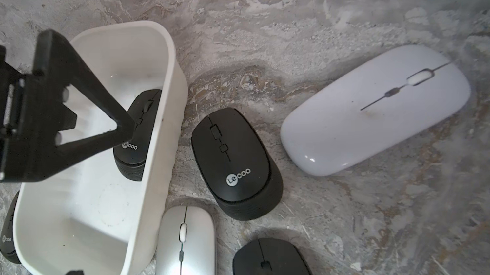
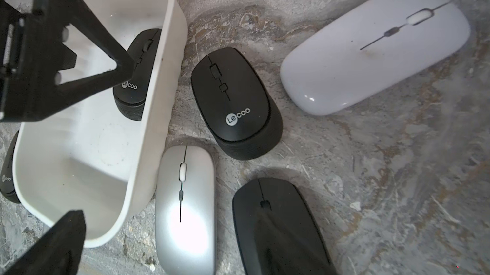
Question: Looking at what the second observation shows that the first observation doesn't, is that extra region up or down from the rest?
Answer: down

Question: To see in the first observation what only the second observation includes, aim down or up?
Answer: down

